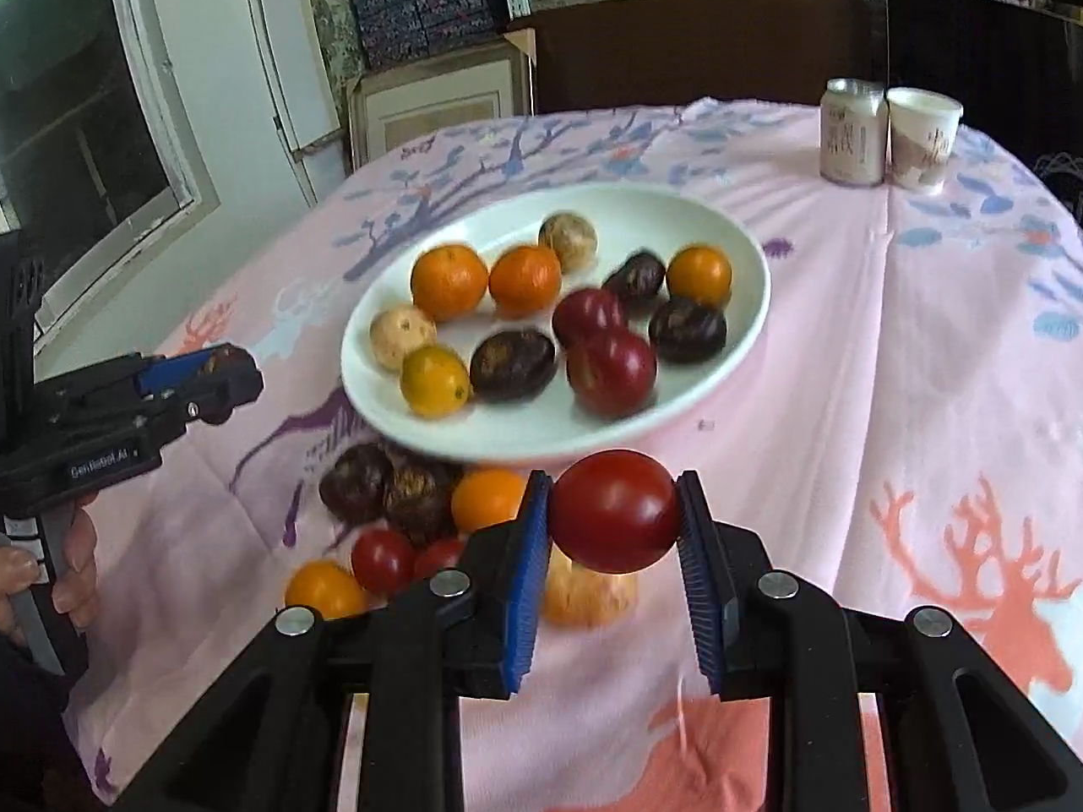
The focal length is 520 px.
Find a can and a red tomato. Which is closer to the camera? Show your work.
Can: pixel (854, 117), depth ≈ 38.5 cm
Red tomato: pixel (614, 505), depth ≈ 10.8 cm
Comparison: 10.8 < 38.5
Answer: red tomato
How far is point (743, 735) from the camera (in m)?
0.14
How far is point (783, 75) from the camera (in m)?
1.04
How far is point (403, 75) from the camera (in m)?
1.28
